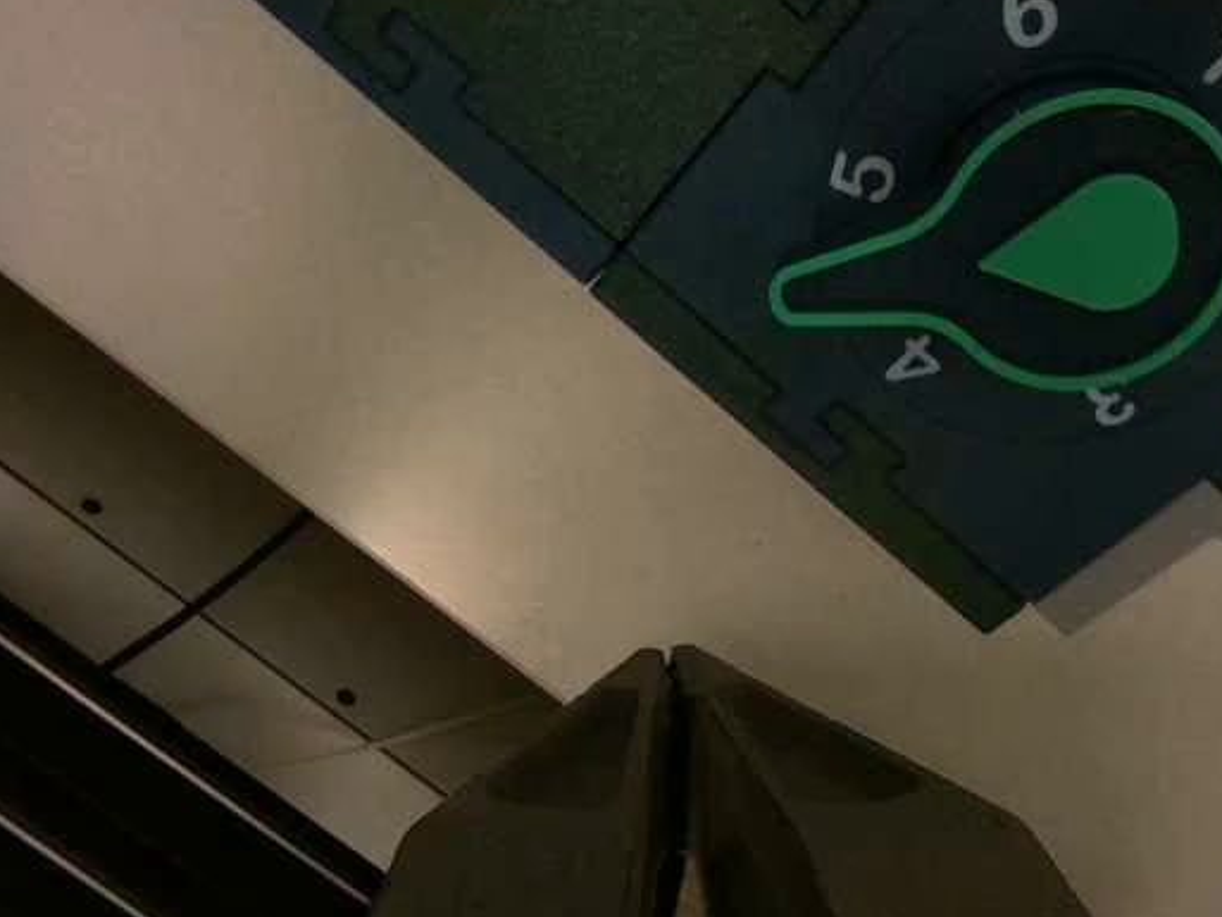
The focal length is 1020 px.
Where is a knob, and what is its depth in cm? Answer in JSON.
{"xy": [1037, 258], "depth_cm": 14.1}
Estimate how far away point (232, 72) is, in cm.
26.6
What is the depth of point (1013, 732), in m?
0.30
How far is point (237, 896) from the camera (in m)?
0.35
